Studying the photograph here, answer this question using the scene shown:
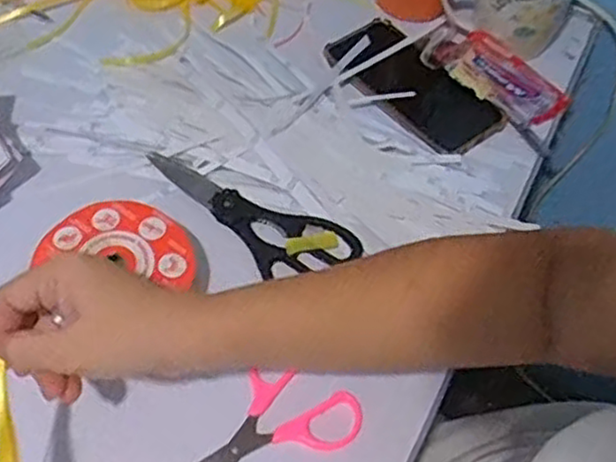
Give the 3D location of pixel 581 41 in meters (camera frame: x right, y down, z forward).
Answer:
(0.266, -0.183, 0.696)

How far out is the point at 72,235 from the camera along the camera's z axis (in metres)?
0.50

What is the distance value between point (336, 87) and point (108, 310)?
0.33 meters

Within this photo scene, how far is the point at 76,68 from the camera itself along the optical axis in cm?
64.5

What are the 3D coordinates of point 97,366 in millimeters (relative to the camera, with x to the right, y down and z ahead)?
(-113, 73, 379)

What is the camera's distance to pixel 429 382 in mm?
458

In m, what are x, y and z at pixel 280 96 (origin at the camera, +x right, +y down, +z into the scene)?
(-0.024, -0.116, 0.613)

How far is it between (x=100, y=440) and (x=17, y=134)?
11.10 inches

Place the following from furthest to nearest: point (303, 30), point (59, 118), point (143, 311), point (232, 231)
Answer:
point (303, 30) → point (59, 118) → point (232, 231) → point (143, 311)

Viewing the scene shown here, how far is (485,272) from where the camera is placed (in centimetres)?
38.9

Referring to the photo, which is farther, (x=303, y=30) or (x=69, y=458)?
(x=303, y=30)

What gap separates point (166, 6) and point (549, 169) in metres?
0.51

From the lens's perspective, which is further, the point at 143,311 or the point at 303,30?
the point at 303,30

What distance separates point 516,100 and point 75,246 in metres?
0.40

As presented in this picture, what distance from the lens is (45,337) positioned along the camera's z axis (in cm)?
37.5

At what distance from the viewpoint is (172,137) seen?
1.956 ft

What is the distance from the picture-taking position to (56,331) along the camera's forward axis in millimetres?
375

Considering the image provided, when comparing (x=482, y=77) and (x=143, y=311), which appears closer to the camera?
(x=143, y=311)

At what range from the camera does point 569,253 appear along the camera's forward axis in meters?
0.37

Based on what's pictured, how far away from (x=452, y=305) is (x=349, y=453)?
0.459 feet

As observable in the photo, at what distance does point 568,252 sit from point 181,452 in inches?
10.72

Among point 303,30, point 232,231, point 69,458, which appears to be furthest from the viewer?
point 303,30

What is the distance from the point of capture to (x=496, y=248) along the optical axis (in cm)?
39.9
